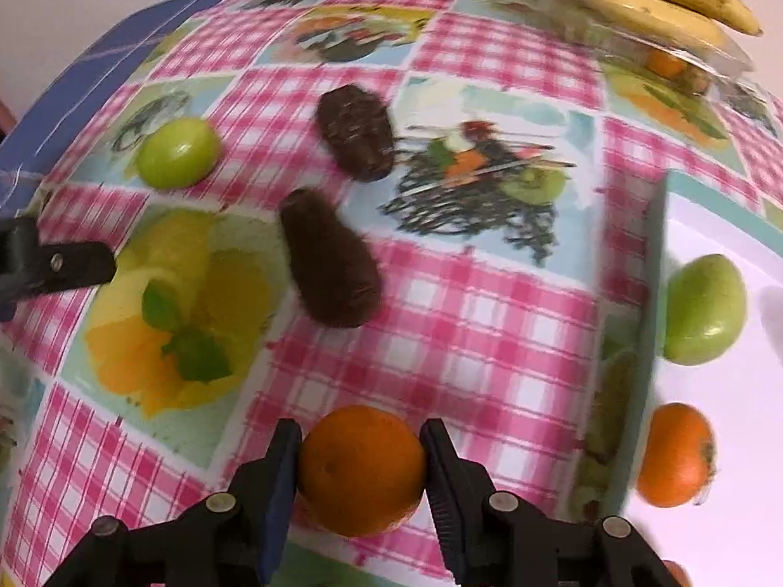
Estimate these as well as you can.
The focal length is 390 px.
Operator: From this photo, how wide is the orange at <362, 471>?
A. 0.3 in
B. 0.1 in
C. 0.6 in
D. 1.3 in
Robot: D
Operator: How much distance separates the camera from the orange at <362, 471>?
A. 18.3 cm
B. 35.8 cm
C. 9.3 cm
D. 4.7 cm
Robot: C
